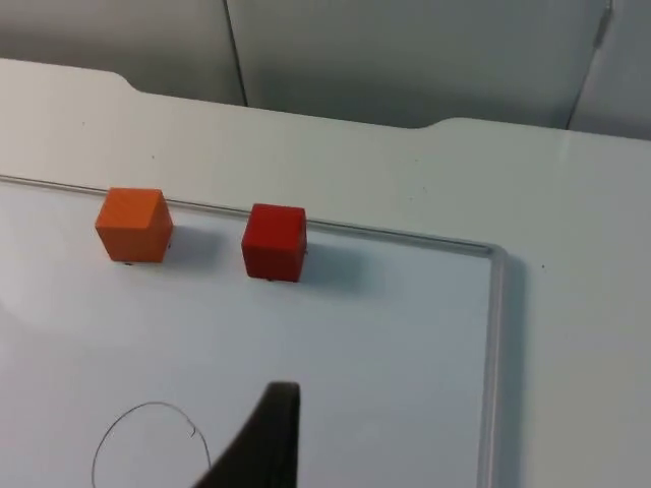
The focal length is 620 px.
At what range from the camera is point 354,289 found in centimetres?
56.8

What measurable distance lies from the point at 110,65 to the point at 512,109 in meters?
0.522

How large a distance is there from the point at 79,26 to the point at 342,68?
34.3cm

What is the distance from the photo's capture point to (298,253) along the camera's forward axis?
21.58 inches

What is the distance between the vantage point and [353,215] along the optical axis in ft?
2.060

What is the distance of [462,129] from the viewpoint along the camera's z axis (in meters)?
0.696

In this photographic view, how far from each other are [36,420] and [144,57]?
1.605 ft

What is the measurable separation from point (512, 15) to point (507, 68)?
6.4 centimetres

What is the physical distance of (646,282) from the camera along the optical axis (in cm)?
56.8

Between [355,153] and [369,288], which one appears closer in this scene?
[369,288]

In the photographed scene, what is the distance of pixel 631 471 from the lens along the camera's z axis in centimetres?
47.1

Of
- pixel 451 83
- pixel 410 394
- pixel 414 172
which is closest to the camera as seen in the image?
pixel 410 394

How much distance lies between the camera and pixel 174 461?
0.482 meters

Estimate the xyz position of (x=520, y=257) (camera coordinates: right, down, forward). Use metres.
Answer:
(0.185, -0.004, 0.589)

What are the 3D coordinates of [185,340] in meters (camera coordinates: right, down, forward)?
(-0.122, 0.069, 0.544)

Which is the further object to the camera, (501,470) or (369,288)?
(369,288)

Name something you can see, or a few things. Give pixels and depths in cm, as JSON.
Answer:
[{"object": "red cube", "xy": [276, 243], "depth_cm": 53.5}, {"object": "orange cube", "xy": [133, 225], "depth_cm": 55.4}, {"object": "circle", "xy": [154, 443], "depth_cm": 49.1}]

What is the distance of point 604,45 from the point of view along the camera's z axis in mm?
633
